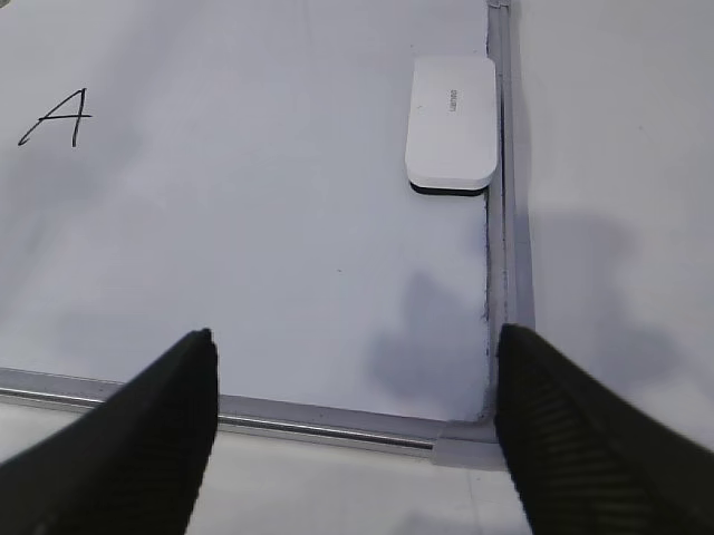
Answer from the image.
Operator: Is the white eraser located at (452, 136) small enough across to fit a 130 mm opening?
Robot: Yes.
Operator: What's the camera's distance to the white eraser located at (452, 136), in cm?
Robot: Around 39.3 cm.
